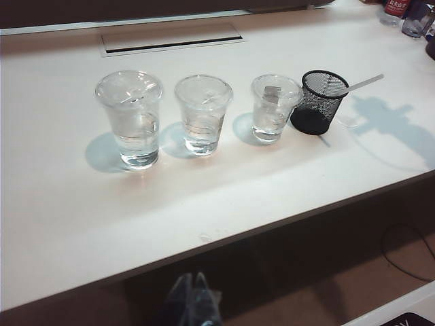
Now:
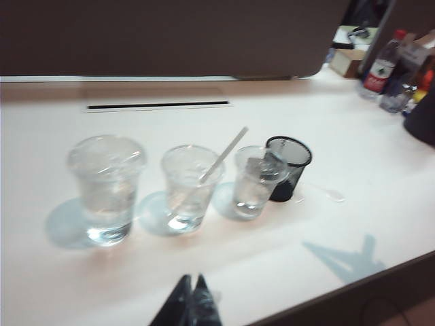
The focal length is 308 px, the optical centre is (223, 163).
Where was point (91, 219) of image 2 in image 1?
[123, 146]
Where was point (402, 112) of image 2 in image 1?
[425, 36]
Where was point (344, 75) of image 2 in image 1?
[364, 1]
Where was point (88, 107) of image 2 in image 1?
[106, 51]
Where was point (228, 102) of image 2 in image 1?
[242, 37]
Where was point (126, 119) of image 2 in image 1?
[143, 60]
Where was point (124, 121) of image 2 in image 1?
[142, 63]
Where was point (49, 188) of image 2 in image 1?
[83, 125]
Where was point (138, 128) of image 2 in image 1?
[156, 68]
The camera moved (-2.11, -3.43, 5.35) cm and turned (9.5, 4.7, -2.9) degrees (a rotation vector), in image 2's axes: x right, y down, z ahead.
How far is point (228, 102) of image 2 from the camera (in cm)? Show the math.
In image 1: (242, 37)
Lens distortion: small
With the camera's turn undone = (242, 37) rotated by (-9.5, -4.7, 2.9) degrees = (221, 94)
Shift in y = 94 - 102 = -8 px, too small to triangulate
Estimated depth ~ 89.6 cm
